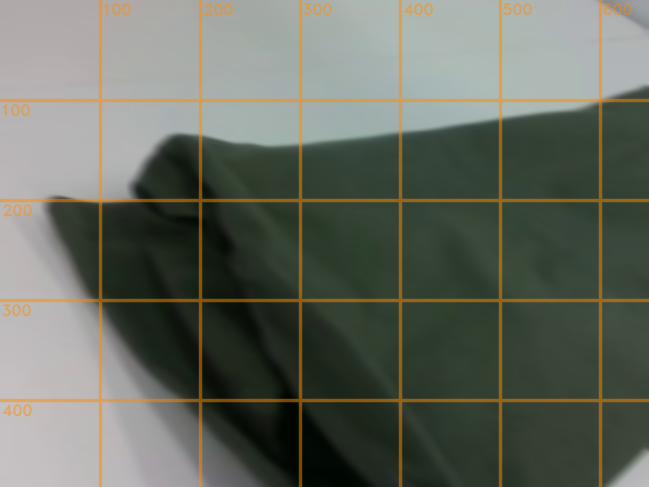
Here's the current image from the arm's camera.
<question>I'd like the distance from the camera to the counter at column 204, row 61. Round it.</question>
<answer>45 cm</answer>
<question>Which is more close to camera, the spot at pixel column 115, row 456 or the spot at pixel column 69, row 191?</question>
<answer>The spot at pixel column 115, row 456</answer>
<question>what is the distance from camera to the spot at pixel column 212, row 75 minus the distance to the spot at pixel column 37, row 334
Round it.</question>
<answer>19 cm</answer>
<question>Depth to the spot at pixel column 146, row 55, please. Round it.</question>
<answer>44 cm</answer>
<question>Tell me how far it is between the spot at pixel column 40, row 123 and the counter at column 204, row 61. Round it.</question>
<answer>14 cm</answer>
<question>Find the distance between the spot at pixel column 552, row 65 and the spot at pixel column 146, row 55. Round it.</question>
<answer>42 cm</answer>
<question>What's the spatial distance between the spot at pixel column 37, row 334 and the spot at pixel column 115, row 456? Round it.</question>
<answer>6 cm</answer>
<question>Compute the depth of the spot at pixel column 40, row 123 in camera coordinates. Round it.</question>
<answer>35 cm</answer>
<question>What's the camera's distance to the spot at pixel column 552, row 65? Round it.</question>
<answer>64 cm</answer>
